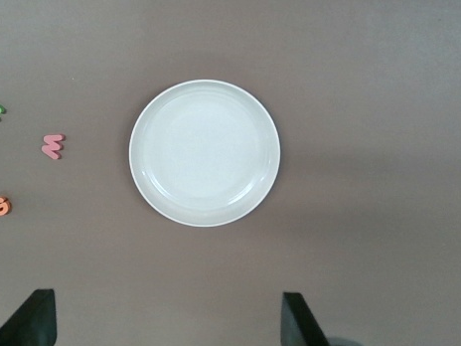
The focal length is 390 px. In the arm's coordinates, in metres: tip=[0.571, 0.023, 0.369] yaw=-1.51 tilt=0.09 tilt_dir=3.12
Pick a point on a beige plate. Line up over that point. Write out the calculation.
Beige plate: pixel (206, 151)
Going straight down, the gripper lands at: (188, 148)
Offset right in the image: about 0.024 m
Offset up in the image: about -0.004 m
Image right, in the arm's axes = (cos(yaw), sin(yaw)) = (cos(-1.51), sin(-1.51)) = (0.061, -0.998)
Image up, in the arm's axes = (-sin(yaw), cos(yaw)) = (0.998, 0.061)
Move = offset right * image right + offset up * image up = 0.024 * (0.061, -0.998) + (-0.004) * (0.998, 0.061) = (-0.003, -0.024) m
New position = tip + move = (0.571, 0.023) + (-0.003, -0.024) = (0.568, -0.001) m
Distance to move = sqrt((-0.003)^2 + (-0.024)^2) = 0.024 m
Already lined up (within 0.02 m)? 0.024 >= 0.02, so no
